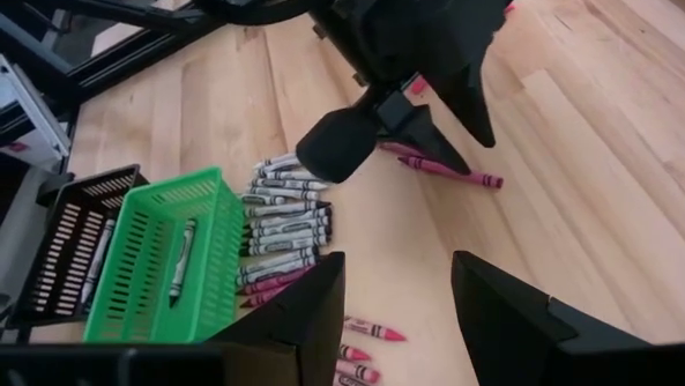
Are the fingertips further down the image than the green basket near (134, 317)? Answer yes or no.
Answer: No.
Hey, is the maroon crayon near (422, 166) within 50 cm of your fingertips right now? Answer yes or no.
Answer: Yes.
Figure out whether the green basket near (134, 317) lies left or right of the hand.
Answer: Left.
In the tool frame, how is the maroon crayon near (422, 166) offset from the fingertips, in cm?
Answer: 3.7 cm right; 3.2 cm down; 21.9 cm forward.
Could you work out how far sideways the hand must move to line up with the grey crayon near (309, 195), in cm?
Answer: 6.4 cm left.
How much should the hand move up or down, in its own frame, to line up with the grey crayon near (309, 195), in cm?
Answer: 6.3 cm down.
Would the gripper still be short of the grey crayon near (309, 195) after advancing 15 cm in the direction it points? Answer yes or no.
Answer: Yes.
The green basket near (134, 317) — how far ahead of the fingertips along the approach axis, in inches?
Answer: ~7.2 in.
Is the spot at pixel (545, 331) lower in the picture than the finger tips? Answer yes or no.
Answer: Yes.
